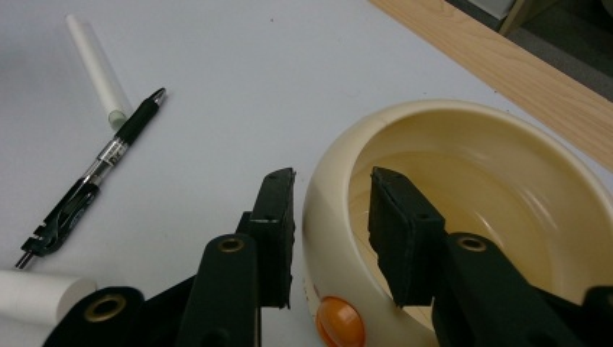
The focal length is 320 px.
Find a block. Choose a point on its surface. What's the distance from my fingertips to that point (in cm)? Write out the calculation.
Where the fingertips would meet: at (330, 191), depth ≈ 11.2 cm
Block: at (36, 294), depth ≈ 15.3 cm
Forward = object depth - fingertip depth = 15.3 - 11.2 = 4.1 cm
Right of the fingertips ≈ -14.1 cm
Down from the fingertips ≈ 5.3 cm
Distance = √(forward² + right² + down²) = √(4.1² + (-14.1)² + 5.3²) = 15.6 cm
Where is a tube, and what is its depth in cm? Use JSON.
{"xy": [97, 68], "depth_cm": 25.0}
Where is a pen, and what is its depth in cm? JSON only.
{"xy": [93, 177], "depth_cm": 20.3}
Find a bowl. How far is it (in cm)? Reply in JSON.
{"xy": [506, 180], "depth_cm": 14.6}
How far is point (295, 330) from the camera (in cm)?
16.6
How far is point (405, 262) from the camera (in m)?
0.073
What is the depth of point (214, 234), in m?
0.192
